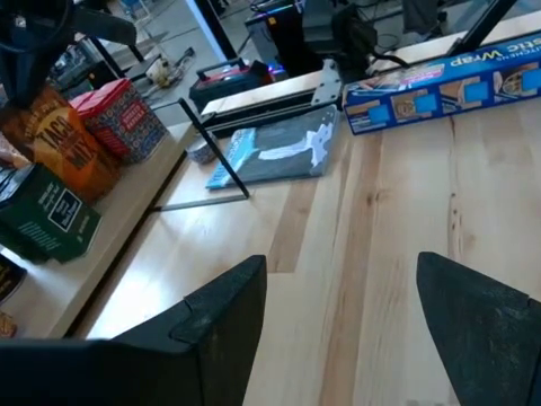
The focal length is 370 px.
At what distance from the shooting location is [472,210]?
37.4 centimetres

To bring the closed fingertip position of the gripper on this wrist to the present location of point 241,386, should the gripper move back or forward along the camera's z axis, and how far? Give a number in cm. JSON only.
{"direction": "back", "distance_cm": 2.5}

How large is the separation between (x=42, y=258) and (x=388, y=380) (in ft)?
1.143

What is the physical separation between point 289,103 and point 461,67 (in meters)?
0.329

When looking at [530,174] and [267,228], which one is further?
[267,228]

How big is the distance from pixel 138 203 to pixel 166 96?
393.5 centimetres

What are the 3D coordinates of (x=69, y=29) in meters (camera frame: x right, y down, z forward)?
(-0.173, -0.149, 0.331)

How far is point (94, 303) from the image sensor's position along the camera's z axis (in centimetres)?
55.3

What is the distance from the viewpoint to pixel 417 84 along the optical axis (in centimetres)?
48.2

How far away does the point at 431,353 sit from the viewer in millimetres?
296

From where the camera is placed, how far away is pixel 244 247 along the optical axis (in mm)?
497

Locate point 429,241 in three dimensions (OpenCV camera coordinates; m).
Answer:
(0.169, 0.041, 0.372)

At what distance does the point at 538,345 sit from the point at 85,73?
4.385m

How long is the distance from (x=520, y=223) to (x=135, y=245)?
544mm

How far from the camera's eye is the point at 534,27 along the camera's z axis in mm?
527

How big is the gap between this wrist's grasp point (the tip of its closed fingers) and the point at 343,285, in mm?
290

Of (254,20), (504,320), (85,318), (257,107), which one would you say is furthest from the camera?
(254,20)

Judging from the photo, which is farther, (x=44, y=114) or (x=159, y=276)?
(x=159, y=276)

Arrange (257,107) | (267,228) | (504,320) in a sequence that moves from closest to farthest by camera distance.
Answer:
(504,320)
(267,228)
(257,107)

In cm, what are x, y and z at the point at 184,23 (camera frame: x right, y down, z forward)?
(-113.5, -239.4, 497.9)

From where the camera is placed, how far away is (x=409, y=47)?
25.12 inches

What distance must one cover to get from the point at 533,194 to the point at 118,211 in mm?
433

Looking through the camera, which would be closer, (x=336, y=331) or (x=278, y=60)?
(x=336, y=331)

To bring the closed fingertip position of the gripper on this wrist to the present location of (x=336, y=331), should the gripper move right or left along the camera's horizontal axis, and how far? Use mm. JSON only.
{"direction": "right", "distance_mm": 44}

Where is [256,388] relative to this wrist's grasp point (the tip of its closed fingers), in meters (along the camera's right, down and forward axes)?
(-0.033, 0.157, 0.240)

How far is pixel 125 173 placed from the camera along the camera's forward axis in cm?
45.8

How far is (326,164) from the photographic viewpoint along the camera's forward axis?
1.773 feet
